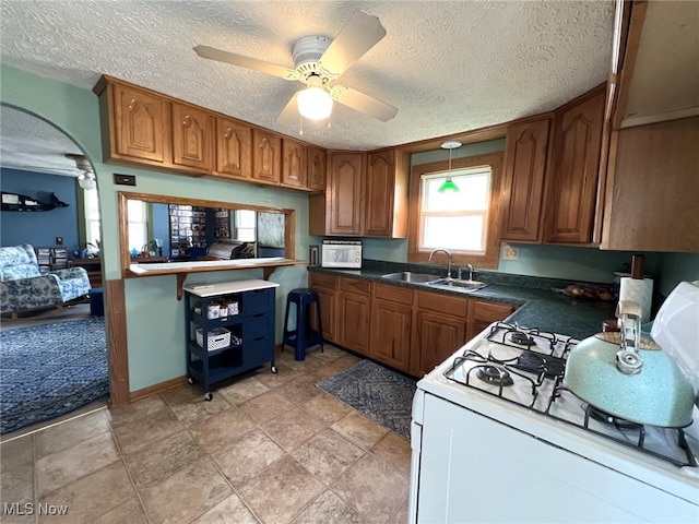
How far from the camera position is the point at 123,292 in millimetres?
2143

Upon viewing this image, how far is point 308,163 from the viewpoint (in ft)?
9.69

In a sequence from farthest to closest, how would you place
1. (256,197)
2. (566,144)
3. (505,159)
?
(256,197), (505,159), (566,144)

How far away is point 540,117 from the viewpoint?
2.06 metres

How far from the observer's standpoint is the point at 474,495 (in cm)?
78

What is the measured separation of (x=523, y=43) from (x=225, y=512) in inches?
105

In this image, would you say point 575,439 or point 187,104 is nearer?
point 575,439

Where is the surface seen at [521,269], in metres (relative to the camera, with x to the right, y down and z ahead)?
(1.55, 0.06, 2.53)

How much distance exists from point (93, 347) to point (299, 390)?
8.33 ft

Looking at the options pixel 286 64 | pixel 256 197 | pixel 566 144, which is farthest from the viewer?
pixel 256 197

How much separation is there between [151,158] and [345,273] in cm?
190

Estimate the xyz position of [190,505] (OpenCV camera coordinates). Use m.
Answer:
(-0.79, 1.21, 1.40)

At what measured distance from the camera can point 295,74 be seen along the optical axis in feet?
4.40

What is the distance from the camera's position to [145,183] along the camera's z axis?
7.16 ft

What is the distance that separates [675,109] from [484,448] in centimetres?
114

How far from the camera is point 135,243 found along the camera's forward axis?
2182 mm

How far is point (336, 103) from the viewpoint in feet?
6.52

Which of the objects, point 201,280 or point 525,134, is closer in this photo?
point 525,134

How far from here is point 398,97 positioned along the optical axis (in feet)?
6.13

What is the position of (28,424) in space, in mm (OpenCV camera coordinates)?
(-2183, 1105, 1915)

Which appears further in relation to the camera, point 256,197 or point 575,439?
point 256,197

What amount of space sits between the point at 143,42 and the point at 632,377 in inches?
89.3

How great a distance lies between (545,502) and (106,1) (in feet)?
7.34
